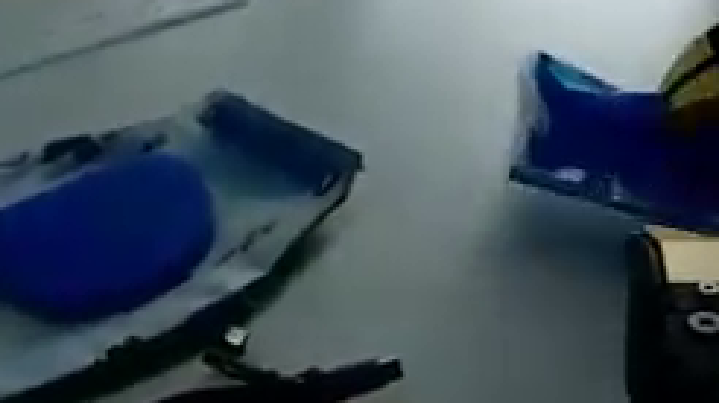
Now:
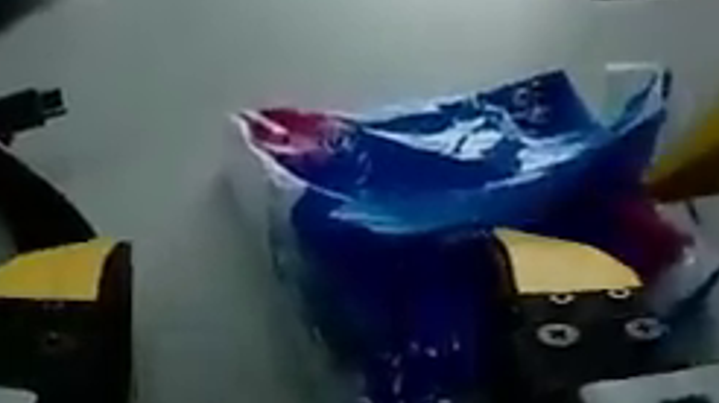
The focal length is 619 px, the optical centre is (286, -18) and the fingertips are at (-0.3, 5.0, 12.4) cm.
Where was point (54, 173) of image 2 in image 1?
out of view
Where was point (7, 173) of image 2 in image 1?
out of view
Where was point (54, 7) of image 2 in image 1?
[327, 250]
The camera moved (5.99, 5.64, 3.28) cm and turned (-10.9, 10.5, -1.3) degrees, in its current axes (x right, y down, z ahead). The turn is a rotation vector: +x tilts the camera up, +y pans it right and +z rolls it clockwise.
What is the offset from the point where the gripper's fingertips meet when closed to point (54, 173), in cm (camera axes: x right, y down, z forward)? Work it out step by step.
Match in image 1: out of view, so can't triangulate
Estimated depth ≈ 15.9 cm
Right of the camera ≈ -6.5 cm
Down from the camera ≈ 5.4 cm
Offset = (right, down, depth) − fingertips = (-6.5, 5.4, 15.9) − (-0.3, 5.0, 12.4) = (-6.2, 0.4, 3.5) cm
If I closed now, would that point be between the fingertips? no
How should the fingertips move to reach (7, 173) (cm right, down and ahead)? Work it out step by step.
Match in image 1: out of view, so can't triangulate
Estimated depth ≈ 14.3 cm
Right of the camera ≈ -7.2 cm
Down from the camera ≈ 5.0 cm
Offset = (right, down, depth) − fingertips = (-7.2, 5.0, 14.3) − (-0.3, 5.0, 12.4) = (-6.9, 0.0, 1.9) cm
If I closed now, would that point be between the fingertips? no
